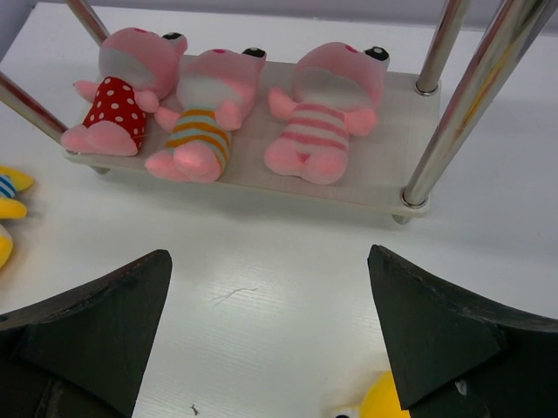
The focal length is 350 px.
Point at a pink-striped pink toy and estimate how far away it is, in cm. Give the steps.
Pixel: (337, 80)
Edges: (309, 180), (335, 42)
Size in the image = sqrt((335 - 309)^2 + (180 - 42)^2) = 140 px
Physical size: about 15.5 cm
Depth = focal length * physical size / size in the image = 350 * 15.5 / 140 = 38.8 cm
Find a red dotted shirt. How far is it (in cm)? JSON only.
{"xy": [115, 106], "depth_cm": 40.9}
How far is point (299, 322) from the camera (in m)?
0.423
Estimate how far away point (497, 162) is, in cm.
46.5
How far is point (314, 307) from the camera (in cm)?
42.8
